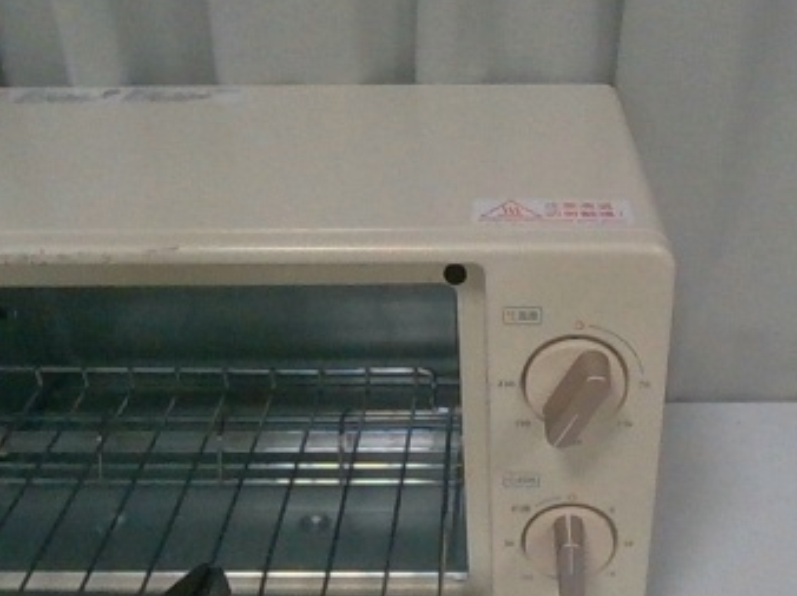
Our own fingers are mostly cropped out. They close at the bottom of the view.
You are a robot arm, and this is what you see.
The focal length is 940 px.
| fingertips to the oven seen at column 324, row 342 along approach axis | 37 cm |
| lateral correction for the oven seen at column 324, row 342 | left |
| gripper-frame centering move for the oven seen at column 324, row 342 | 10 cm left; 17 cm down |
